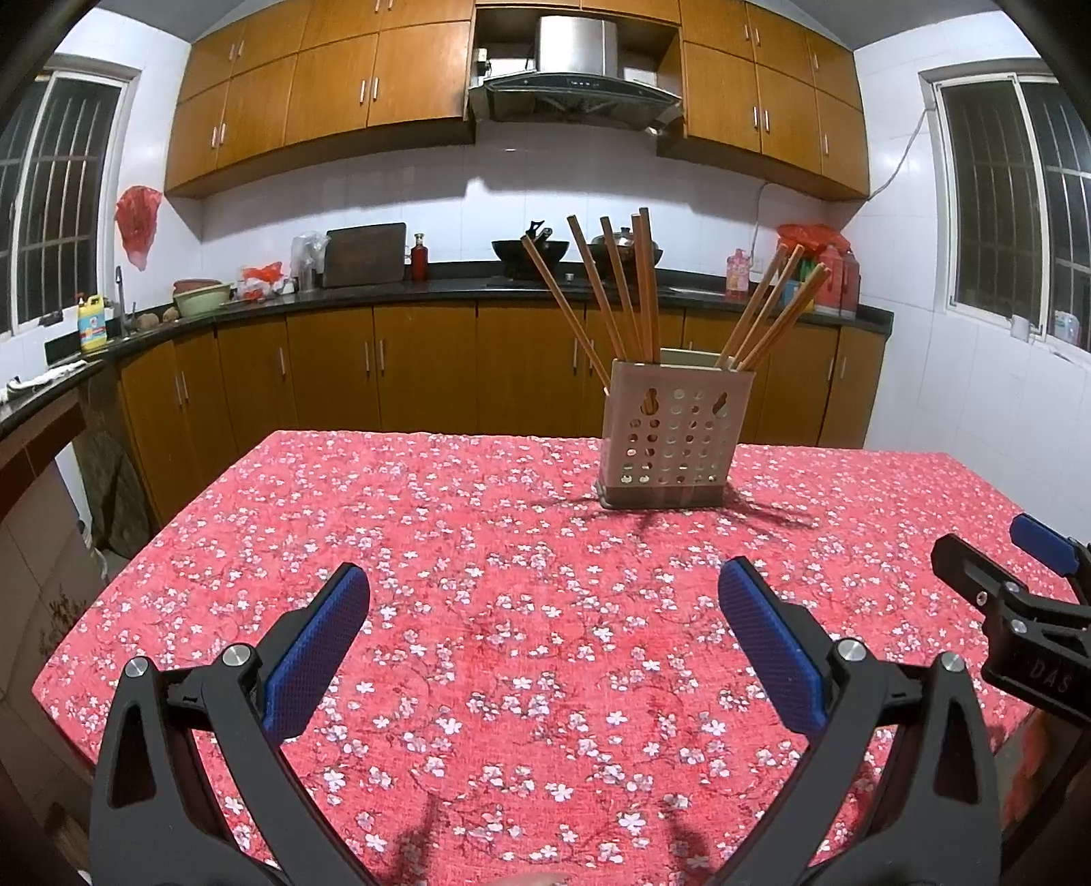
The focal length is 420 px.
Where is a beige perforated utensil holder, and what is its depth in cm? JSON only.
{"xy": [672, 422], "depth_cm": 36.7}
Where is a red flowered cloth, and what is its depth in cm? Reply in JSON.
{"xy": [543, 690], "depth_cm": 21.2}
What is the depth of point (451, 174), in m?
1.68
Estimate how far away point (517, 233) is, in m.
1.81
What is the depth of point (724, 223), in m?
1.83
